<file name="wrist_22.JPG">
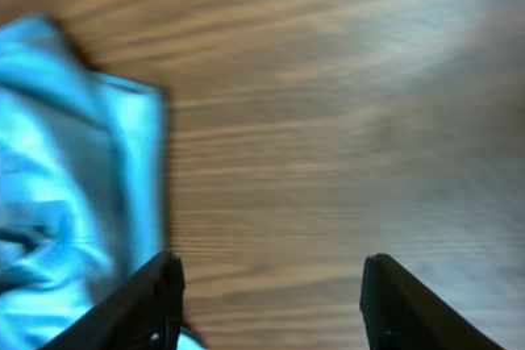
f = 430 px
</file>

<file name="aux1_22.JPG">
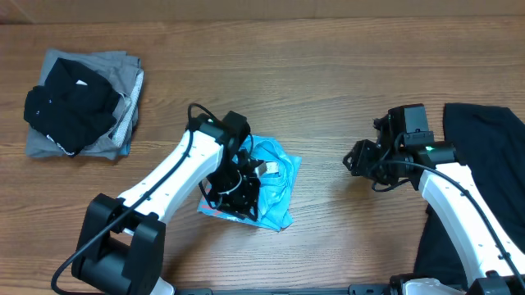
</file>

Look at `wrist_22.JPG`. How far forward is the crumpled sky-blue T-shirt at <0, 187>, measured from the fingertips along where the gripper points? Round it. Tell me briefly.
Approx. 15 centimetres.

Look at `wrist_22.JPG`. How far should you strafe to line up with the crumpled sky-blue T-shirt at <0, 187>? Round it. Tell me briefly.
About 17 centimetres left, I think.

